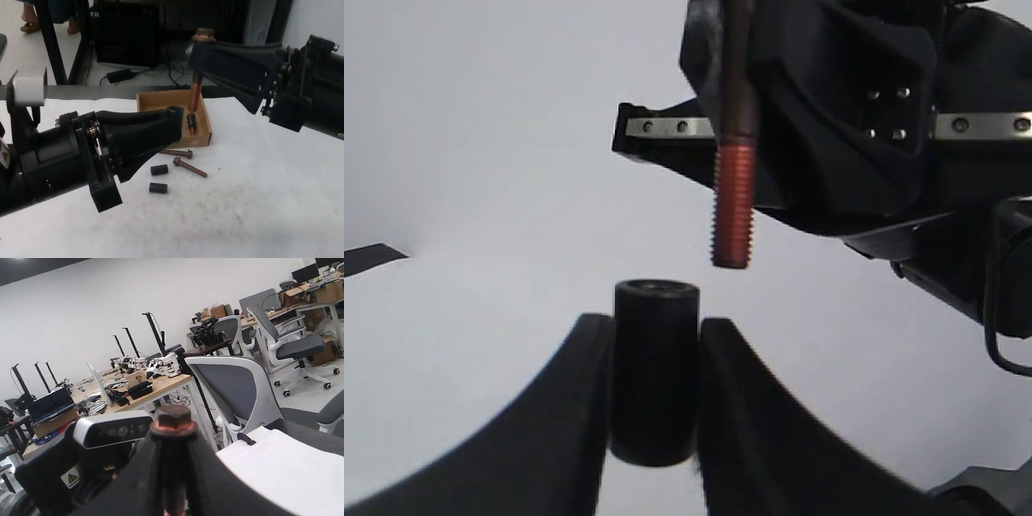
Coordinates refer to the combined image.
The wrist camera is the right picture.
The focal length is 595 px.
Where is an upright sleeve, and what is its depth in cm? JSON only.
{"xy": [654, 372], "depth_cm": 11.1}
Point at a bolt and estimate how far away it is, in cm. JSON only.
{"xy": [739, 117], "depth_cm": 12.9}
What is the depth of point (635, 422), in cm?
11.1
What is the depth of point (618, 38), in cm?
72.8
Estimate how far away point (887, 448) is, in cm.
69.9
